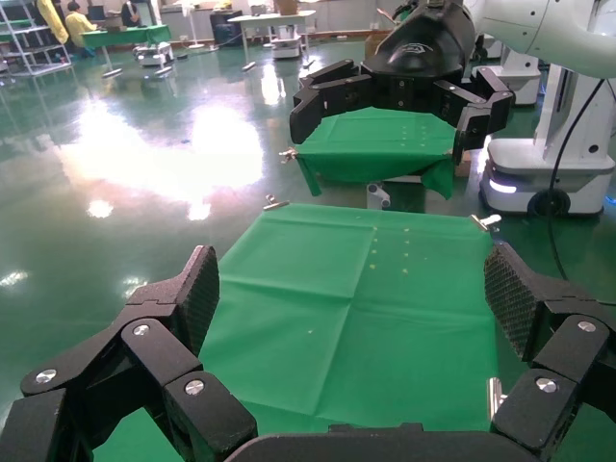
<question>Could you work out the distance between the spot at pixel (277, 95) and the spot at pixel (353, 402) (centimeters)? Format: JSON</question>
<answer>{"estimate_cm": 425.9}</answer>
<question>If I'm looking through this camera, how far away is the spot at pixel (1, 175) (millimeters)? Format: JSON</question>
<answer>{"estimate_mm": 3038}</answer>
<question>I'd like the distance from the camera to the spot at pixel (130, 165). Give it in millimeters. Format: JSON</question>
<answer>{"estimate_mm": 3115}</answer>
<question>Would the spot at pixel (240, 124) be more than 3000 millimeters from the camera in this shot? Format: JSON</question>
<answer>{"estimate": true}</answer>
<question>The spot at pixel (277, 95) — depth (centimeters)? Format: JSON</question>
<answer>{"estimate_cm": 451.2}</answer>
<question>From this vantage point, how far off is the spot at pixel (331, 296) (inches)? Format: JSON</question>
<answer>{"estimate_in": 32.8}</answer>
